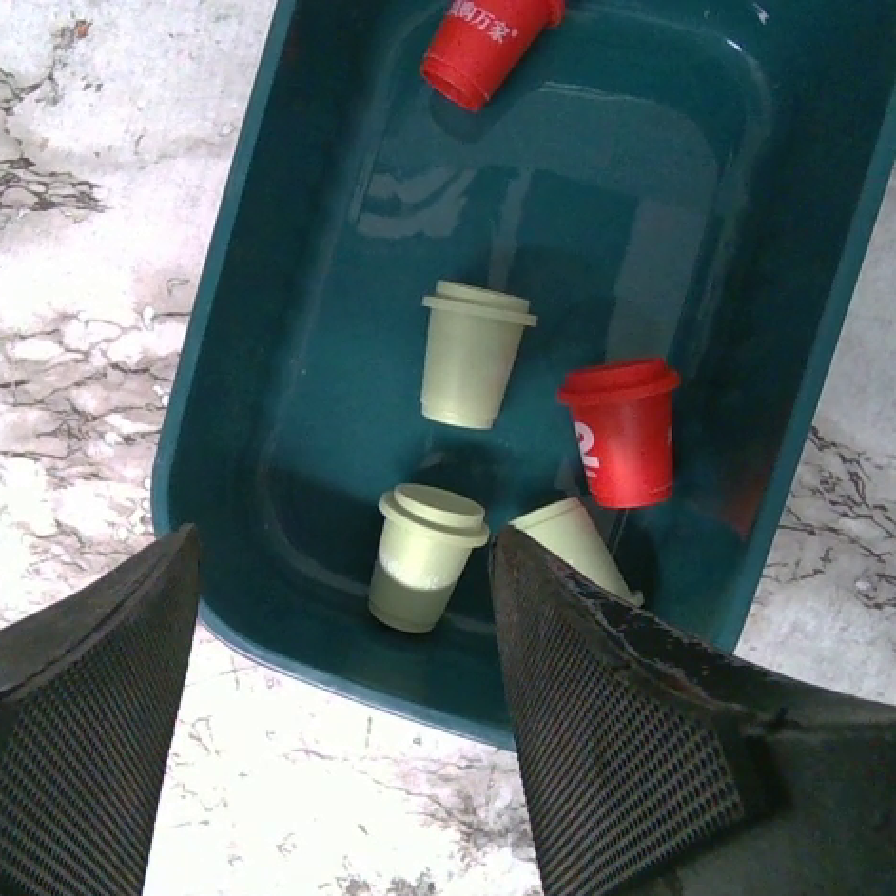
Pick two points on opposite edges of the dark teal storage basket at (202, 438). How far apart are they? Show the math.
Actual size: about 16.5 cm
Opposite edges: (215, 229), (817, 403)
Apparent size = sqrt((817 - 215)^2 + (403 - 229)^2) = 627 px
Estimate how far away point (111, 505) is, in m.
0.29
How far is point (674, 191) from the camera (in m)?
0.25
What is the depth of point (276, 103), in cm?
21.2
